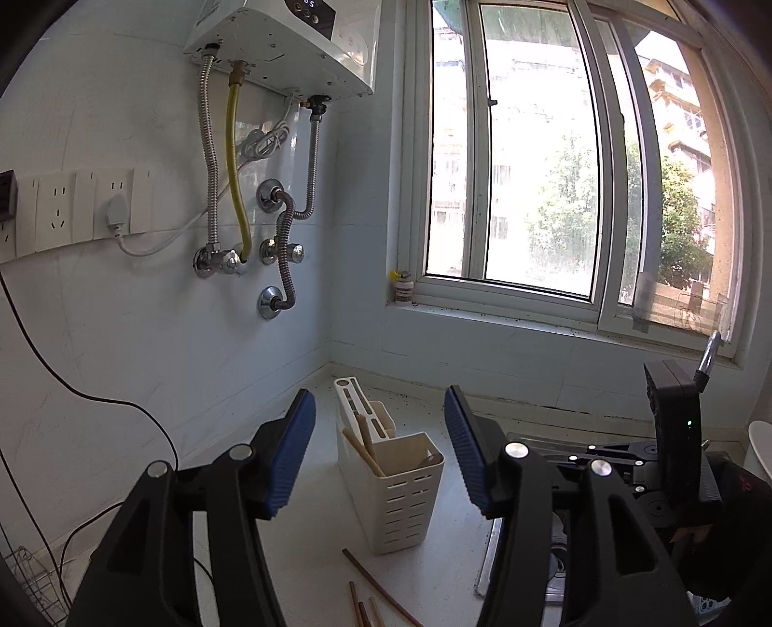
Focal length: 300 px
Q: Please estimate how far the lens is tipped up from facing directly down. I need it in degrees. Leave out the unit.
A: 74
